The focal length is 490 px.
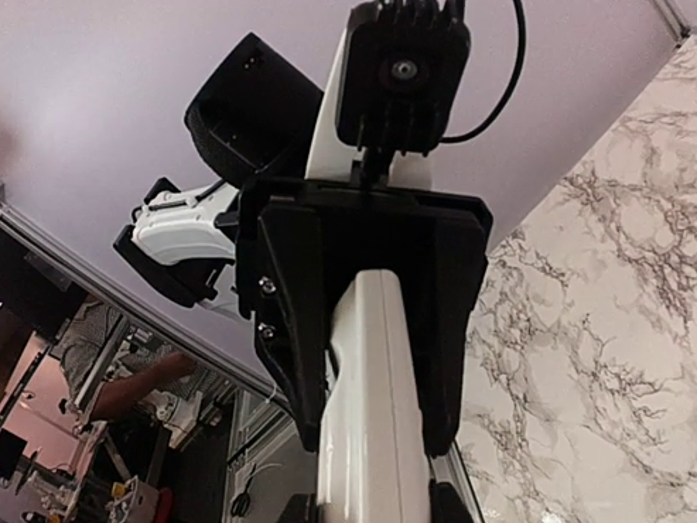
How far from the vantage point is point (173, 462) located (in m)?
2.815

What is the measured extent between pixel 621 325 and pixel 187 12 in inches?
27.86

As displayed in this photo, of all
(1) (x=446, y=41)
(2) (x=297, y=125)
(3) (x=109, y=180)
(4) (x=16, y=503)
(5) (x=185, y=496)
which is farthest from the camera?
(4) (x=16, y=503)

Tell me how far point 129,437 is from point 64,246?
3163 millimetres

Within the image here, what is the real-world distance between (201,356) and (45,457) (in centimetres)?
307.5

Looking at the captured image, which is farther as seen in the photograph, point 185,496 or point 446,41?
point 185,496

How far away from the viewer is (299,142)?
0.240 m

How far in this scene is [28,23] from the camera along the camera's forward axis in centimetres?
59.4

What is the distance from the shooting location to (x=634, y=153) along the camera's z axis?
601mm

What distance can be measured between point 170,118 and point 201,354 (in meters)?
0.423

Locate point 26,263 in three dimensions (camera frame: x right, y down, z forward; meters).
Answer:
(-0.654, 0.004, 0.842)

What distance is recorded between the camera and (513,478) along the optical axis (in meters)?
0.470

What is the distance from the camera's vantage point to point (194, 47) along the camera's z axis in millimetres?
650

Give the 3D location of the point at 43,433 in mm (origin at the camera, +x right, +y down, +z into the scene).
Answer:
(-2331, 1299, 3057)

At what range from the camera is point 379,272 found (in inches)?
5.63

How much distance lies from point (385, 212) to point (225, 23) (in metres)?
0.605

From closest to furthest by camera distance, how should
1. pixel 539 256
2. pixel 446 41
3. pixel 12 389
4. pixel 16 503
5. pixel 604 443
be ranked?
pixel 446 41, pixel 604 443, pixel 539 256, pixel 16 503, pixel 12 389

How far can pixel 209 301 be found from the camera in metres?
0.530

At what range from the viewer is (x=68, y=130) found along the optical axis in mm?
677

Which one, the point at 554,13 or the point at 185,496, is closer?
the point at 554,13

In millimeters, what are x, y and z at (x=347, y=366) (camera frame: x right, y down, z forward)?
(0, 26, 117)

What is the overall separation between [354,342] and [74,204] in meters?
0.771

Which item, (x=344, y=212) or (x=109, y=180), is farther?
(x=109, y=180)
